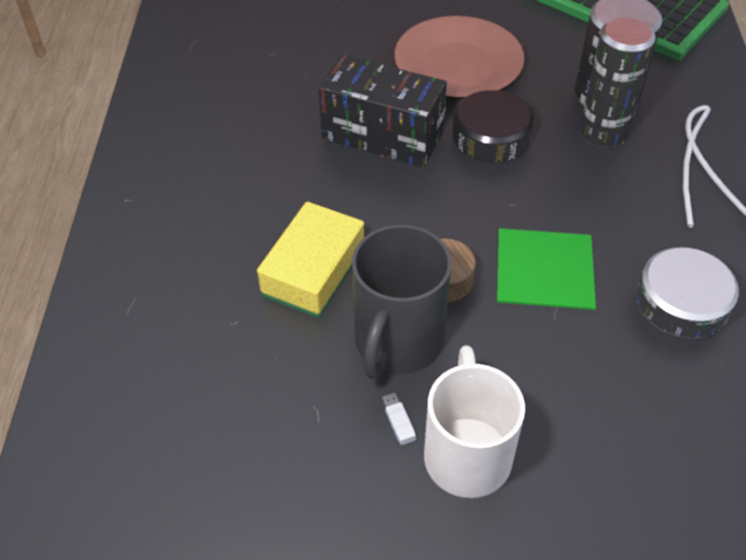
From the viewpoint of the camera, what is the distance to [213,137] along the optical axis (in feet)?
3.271

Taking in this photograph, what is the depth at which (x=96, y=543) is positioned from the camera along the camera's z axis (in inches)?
27.83

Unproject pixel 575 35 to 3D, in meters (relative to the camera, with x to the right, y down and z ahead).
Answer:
(0.247, -0.299, 1.108)

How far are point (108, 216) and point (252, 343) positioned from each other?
224mm

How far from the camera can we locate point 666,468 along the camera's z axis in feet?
2.441

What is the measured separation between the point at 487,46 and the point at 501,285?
1.184ft

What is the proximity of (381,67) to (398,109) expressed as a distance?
0.068m

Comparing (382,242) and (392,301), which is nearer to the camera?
(392,301)

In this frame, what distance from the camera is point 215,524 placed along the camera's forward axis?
71.6cm

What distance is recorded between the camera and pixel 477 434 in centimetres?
76.0

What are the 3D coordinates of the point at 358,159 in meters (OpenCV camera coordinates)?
(-0.015, -0.130, 0.974)

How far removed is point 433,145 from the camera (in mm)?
971

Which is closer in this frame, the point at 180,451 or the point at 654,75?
the point at 180,451

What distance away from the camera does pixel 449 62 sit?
1070mm

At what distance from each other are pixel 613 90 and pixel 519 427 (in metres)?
0.408

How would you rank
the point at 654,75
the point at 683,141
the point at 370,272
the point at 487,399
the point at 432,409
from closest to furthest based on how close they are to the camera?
the point at 432,409 < the point at 487,399 < the point at 370,272 < the point at 683,141 < the point at 654,75

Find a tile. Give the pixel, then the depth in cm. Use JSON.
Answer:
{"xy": [545, 269], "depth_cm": 87.3}

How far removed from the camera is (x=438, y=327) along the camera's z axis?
77.4cm
